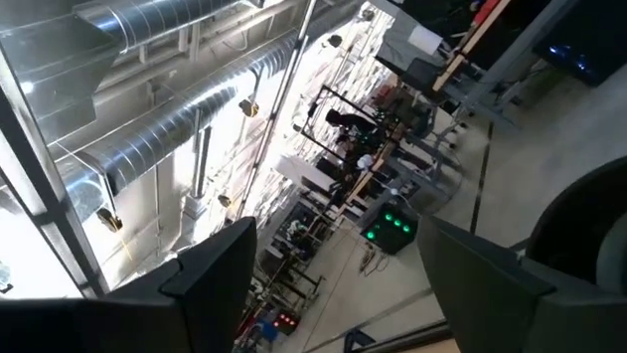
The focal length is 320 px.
**Question:** how far past point (x=77, y=278) is point (x=357, y=36), depth-wise
Report lengths in meters. Just the number.
**Answer:** 1.89

**Question:** how far past point (x=614, y=24) is point (x=131, y=155), depth-wise
Report lengths in meters. Just the number.
**Answer:** 0.88

**Question:** how far past point (x=377, y=162) is point (x=281, y=19), depth-wise
Report lengths in meters. Just the number.
**Answer:** 0.75

**Question:** how far is it point (x=357, y=36) to point (x=614, y=24)
Report lengths in meters. Just the number.
**Answer:** 2.86

**Question:** Tell me the distance between the camera and point (x=368, y=166). Report lengths in meters. Just the number.
**Answer:** 3.54

